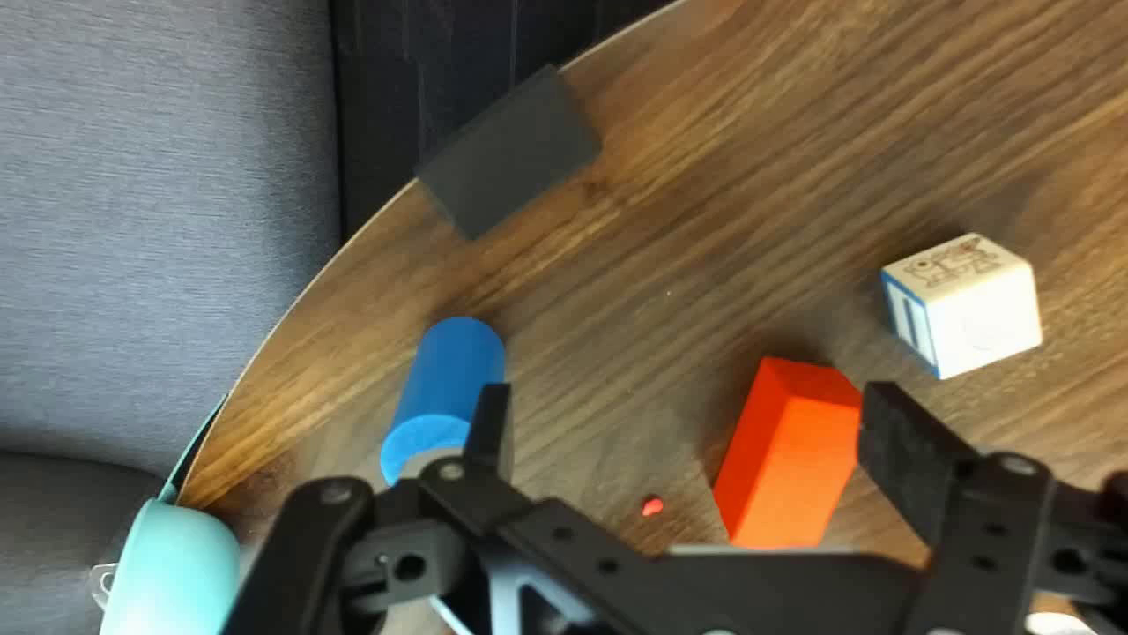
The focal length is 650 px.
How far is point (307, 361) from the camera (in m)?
0.22
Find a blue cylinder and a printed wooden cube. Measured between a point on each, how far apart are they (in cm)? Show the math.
Blue cylinder: at (450, 380), depth ≈ 18.1 cm
Printed wooden cube: at (966, 304), depth ≈ 18.6 cm
Difference across the image ≈ 14.9 cm
Depth difference = 18.6 - 18.1 = 0.5 cm
Total distance = √(difference across the image² + depth difference²) = √(14.9² + 0.5²) = 14.9 cm
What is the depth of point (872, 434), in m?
0.15
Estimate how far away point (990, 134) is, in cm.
19.4
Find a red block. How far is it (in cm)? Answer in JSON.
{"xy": [790, 453], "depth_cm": 20.4}
